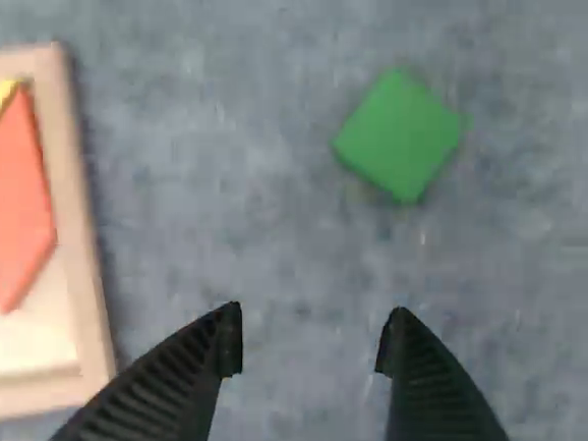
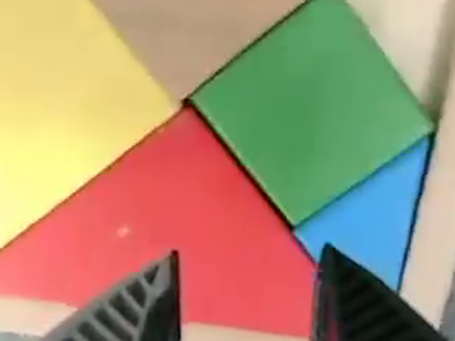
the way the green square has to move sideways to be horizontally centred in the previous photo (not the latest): left.
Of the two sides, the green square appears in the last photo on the right.
